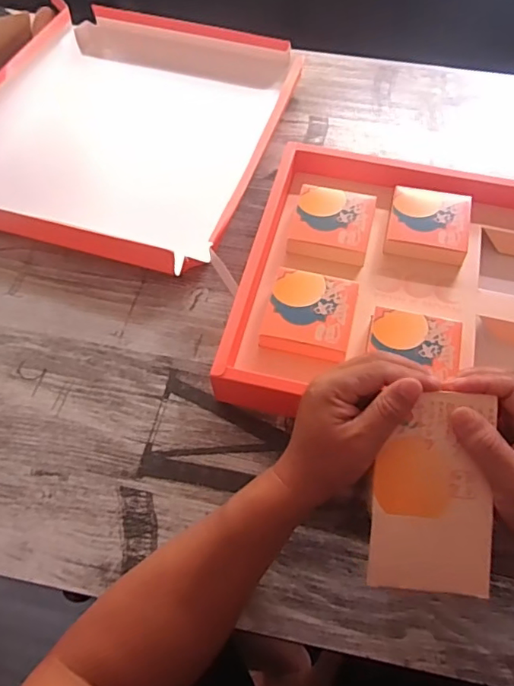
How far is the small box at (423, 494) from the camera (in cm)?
36.5
